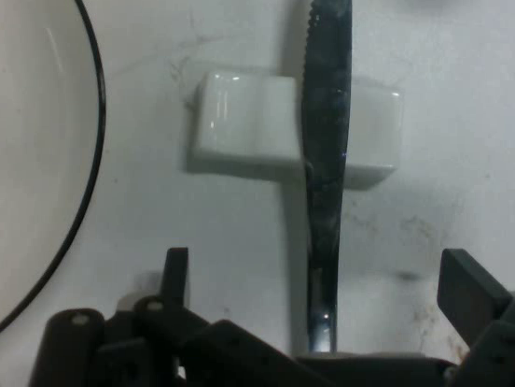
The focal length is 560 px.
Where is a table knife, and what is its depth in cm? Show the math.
Position in the image: (328, 173)
Endpoints: (303, 144), (347, 145)
Span in the image = sqrt((347 - 303)**2 + (145 - 144)**2) = 44 px
Real span ~ 1.5 cm
Depth = focal length * real span / span in the image = 560 * 1.5 / 44 = 19.1 cm
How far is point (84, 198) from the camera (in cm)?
19.3
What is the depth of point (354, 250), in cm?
20.5
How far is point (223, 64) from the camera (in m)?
0.217
